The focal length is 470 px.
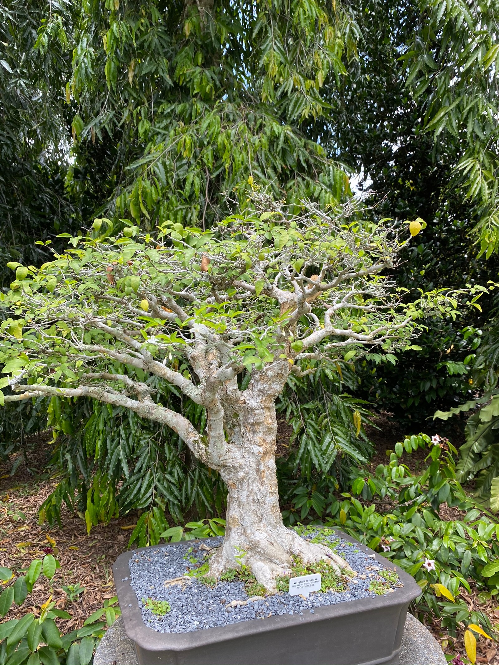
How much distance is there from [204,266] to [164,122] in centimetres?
127

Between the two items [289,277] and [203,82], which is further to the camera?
[203,82]

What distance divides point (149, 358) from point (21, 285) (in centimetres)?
37

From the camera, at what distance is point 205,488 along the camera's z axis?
2203mm

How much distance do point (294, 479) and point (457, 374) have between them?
62.0 inches

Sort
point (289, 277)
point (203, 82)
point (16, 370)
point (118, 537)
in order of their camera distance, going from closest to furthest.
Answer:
point (16, 370), point (289, 277), point (203, 82), point (118, 537)

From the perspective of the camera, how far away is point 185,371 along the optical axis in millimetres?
1826

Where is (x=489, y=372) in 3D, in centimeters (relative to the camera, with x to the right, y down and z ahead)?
(144, 24, 281)

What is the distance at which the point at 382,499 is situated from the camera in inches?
105

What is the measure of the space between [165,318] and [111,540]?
174 cm

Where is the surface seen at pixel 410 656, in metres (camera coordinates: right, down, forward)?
(0.44, 0.89, 1.28)

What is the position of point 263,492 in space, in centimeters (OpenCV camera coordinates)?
(4, 49, 143)

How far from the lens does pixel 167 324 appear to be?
1692 millimetres

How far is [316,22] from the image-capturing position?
227 centimetres

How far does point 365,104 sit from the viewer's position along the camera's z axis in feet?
12.1

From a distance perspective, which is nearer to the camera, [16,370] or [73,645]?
[16,370]

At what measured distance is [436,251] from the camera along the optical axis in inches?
140

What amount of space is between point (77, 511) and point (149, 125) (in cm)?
219

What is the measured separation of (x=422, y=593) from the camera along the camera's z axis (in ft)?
4.79

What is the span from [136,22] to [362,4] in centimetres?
206

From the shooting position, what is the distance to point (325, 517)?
2.53m

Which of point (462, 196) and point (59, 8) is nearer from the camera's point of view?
point (59, 8)

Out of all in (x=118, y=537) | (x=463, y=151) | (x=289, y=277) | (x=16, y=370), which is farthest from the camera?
(x=463, y=151)
